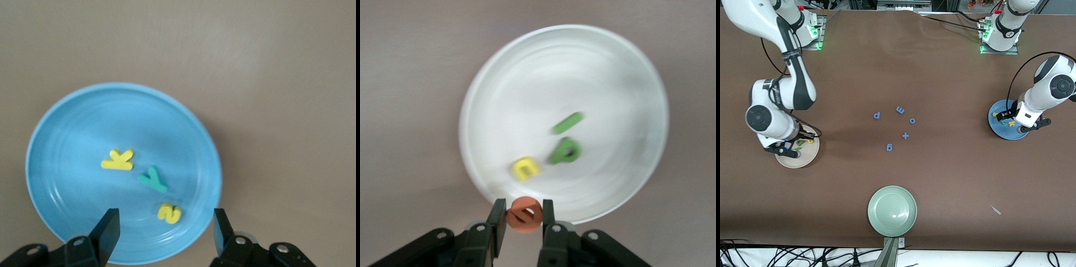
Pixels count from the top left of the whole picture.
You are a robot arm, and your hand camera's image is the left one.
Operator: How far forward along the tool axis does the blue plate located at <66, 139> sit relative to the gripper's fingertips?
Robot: Close to 0.07 m.
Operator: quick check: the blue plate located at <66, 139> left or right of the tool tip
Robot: Pretty sure it's left.
